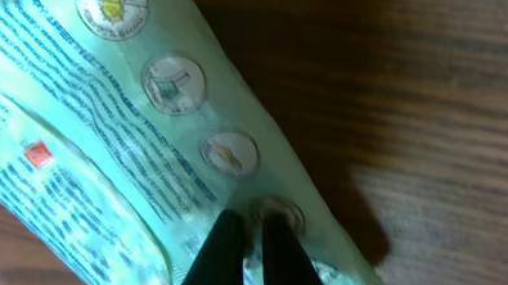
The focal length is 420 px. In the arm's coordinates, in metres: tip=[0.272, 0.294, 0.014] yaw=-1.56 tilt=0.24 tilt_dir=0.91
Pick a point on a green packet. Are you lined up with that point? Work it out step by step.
Green packet: at (81, 95)
Going straight down, the gripper lands at: (264, 234)
Offset right in the picture ≈ -0.038 m
Offset up in the picture ≈ 0.032 m
Picture right, in the arm's axes = (cos(yaw), sin(yaw)) = (cos(-1.56), sin(-1.56)) = (0.011, -1.000)
Picture up, in the arm's axes = (-sin(yaw), cos(yaw)) = (1.000, 0.011)
Move = offset right × picture right + offset up × picture up = -0.038 × (0.011, -1.000) + 0.032 × (1.000, 0.011) = (0.032, 0.038) m
Goal = tip + move = (0.272, 0.294) + (0.032, 0.038) = (0.304, 0.332) m
Length of the move = √(0.032² + 0.038²) = 0.050 m
Lined up (within 0.02 m)? 0.050 ≥ 0.02, so no
